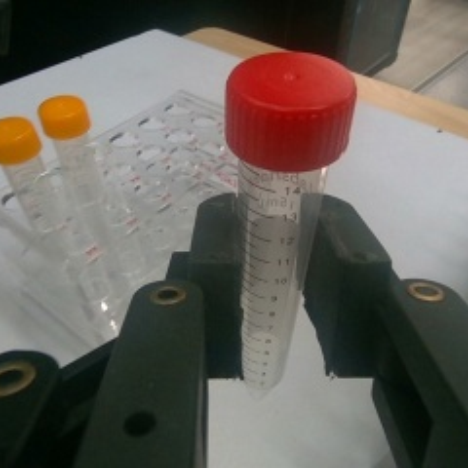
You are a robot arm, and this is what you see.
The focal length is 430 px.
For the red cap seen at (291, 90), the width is 1.8 cm.
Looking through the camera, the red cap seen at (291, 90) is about 5.9 cm away.
